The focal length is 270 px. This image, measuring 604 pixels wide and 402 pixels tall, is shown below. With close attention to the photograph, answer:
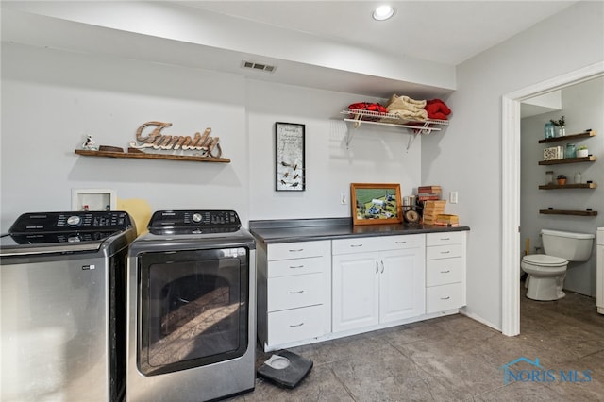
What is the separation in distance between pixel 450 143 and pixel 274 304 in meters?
2.39

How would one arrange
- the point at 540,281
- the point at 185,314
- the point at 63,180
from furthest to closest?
the point at 540,281 > the point at 63,180 > the point at 185,314

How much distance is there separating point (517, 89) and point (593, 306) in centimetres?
255

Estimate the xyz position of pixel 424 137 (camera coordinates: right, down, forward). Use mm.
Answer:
(1434, -747, 3223)

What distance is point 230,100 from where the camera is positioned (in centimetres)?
243

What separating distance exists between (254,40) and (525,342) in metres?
3.20

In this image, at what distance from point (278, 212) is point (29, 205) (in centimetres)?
185

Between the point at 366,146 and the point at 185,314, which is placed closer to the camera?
the point at 185,314

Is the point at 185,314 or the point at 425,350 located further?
the point at 425,350

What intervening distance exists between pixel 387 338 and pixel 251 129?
2.18 metres

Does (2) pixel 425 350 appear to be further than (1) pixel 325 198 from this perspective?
No

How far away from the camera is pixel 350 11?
198 centimetres

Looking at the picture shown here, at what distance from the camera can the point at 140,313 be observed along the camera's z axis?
1.50 m

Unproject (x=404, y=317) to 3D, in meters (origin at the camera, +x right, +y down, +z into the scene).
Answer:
(0.92, 1.04, 2.46)

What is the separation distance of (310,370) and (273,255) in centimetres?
82

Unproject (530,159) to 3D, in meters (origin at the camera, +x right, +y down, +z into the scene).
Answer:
(3.19, -0.57, 3.83)

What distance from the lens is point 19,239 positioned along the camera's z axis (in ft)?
5.03

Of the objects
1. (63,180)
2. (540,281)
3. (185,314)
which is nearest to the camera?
(185,314)

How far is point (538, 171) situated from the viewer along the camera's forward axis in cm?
376

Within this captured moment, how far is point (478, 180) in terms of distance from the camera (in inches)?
102

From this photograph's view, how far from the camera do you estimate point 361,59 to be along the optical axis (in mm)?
2402

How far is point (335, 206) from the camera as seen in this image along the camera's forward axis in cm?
288

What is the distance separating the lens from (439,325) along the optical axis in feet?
8.30
